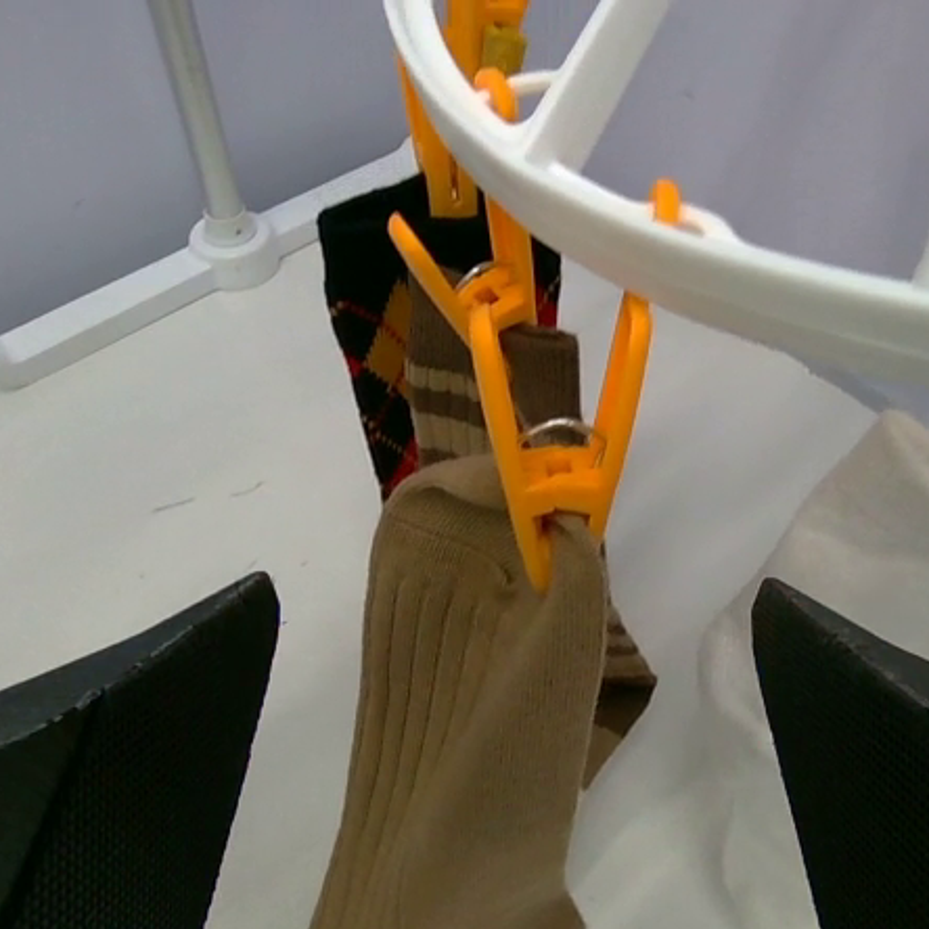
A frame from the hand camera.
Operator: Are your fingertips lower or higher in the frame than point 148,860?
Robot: In the frame, the fingertips appear higher than point 148,860.
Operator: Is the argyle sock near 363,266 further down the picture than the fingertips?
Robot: No.
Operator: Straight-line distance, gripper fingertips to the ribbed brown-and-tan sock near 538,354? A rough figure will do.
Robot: I'd put it at 3 in.
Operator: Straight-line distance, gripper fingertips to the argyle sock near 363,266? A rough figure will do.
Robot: I'd put it at 5 in.
